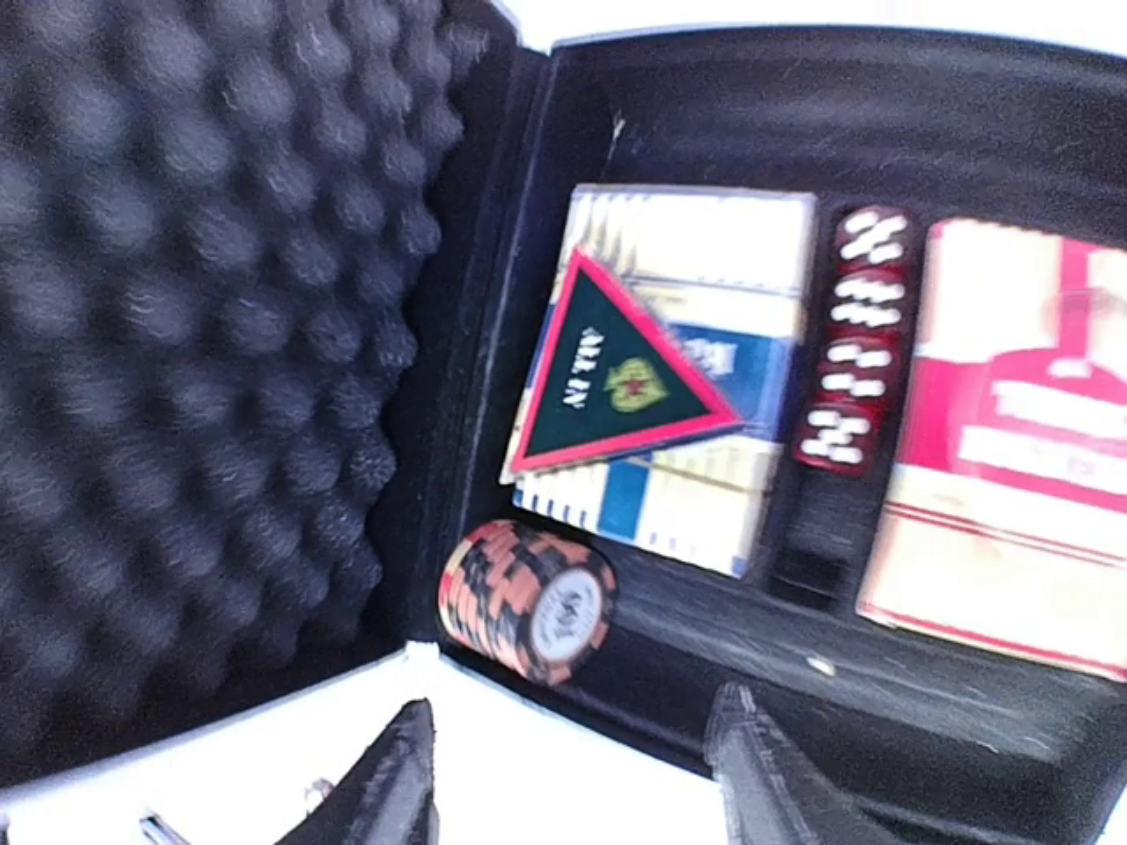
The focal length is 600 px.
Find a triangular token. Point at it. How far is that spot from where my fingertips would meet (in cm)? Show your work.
Where the fingertips would meet: pixel (574, 726), depth ≈ 9.3 cm
Triangular token: pixel (617, 386), depth ≈ 14.2 cm
Forward = object depth − fingertip depth = 14.2 − 9.3 = 4.9 cm
Right of the fingertips ≈ 1.1 cm
Down from the fingertips ≈ -6.0 cm
Distance = √(forward² + right² + down²) = √(4.9² + 1.1² + (-6.0)²) = 7.8 cm
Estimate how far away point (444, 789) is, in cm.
21.6
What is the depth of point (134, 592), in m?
0.101
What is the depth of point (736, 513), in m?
0.136
